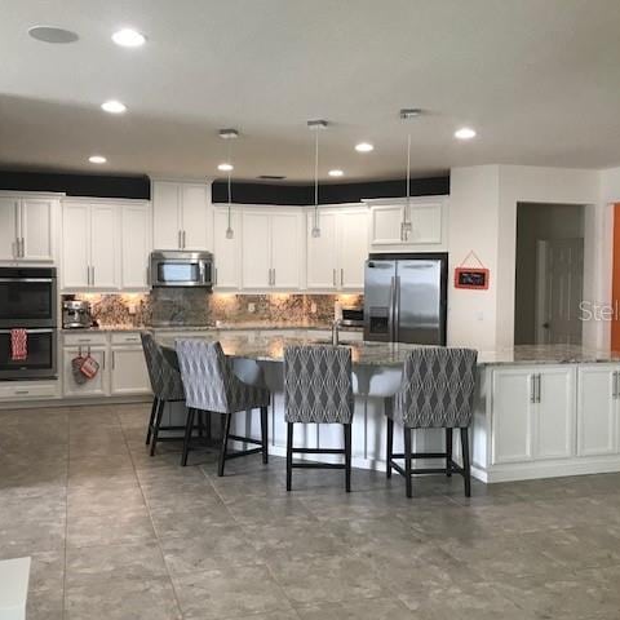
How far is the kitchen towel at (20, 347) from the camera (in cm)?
735.9
